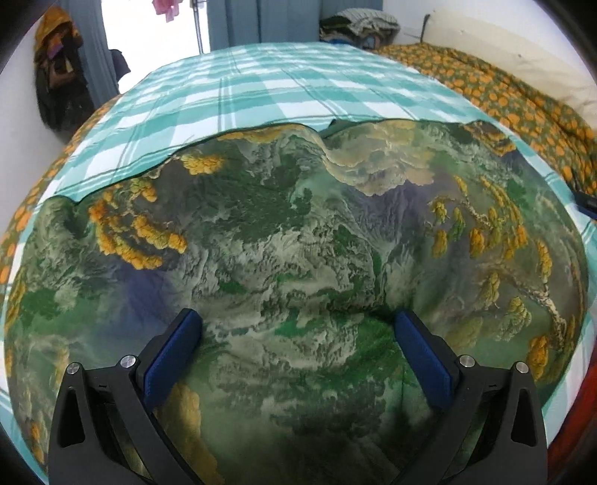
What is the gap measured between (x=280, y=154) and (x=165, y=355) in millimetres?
139

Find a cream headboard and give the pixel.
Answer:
(503, 44)

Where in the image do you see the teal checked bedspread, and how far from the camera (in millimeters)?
[261, 86], 419 millimeters

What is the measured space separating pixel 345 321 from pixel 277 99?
1.326 feet

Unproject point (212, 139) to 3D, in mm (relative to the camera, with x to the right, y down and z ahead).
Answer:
(-65, -82, 156)

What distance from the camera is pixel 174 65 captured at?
0.84m

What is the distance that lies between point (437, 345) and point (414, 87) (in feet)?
2.51

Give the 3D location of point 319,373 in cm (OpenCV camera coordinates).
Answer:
(1.0, 5.9, 9.6)

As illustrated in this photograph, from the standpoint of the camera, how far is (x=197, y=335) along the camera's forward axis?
10.1 centimetres

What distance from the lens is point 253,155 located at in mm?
152

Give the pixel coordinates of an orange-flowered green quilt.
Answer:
(522,104)

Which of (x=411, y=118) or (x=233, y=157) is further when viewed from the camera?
(x=411, y=118)

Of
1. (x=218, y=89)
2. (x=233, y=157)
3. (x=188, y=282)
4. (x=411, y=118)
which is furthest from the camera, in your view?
(x=218, y=89)

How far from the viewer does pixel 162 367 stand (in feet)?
0.21

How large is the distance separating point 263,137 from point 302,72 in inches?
21.28

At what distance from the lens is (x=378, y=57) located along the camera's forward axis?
85.4cm

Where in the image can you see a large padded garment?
(298, 243)

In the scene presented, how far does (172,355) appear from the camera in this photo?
7.5cm

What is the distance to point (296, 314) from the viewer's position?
0.374ft

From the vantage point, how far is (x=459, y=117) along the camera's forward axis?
40.8cm

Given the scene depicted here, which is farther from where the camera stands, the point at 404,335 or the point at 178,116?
the point at 178,116
